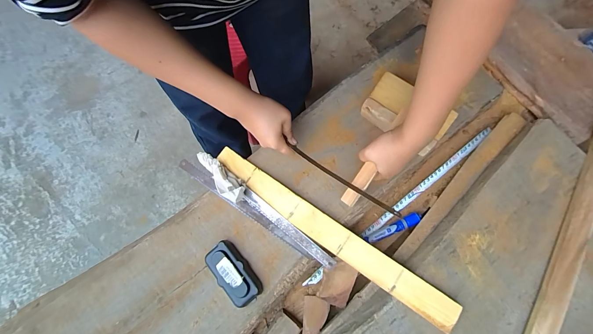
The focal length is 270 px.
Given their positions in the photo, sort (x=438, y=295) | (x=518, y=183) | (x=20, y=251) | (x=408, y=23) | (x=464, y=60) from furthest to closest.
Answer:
(x=20, y=251)
(x=408, y=23)
(x=518, y=183)
(x=438, y=295)
(x=464, y=60)

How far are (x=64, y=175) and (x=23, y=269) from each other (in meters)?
0.390

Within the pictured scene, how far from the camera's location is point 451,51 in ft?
0.890

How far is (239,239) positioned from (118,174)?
1012 millimetres

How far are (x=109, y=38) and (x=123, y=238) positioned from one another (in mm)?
1025

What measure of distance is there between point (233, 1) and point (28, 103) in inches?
58.82

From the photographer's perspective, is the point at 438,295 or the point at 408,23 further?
the point at 408,23

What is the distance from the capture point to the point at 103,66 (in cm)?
138.5

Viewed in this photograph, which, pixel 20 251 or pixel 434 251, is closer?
pixel 434 251

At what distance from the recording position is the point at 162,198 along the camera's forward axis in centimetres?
116.8

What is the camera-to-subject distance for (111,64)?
1389mm

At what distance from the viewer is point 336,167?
0.511 meters

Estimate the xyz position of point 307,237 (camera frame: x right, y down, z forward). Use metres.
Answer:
(0.018, 0.120, 0.460)

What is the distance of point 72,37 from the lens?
1.441m

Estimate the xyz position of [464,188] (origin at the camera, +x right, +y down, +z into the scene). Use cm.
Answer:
(30.2, 3.8, 49.1)

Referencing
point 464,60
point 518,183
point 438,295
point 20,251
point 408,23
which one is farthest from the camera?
point 20,251

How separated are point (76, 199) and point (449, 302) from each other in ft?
4.606

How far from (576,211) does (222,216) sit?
0.596 meters

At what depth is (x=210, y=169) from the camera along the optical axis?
496mm

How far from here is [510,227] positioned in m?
0.453

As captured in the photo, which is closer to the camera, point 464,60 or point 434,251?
point 464,60

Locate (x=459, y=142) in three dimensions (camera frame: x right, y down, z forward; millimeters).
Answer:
(323, -48, 540)

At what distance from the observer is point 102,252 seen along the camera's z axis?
3.569ft
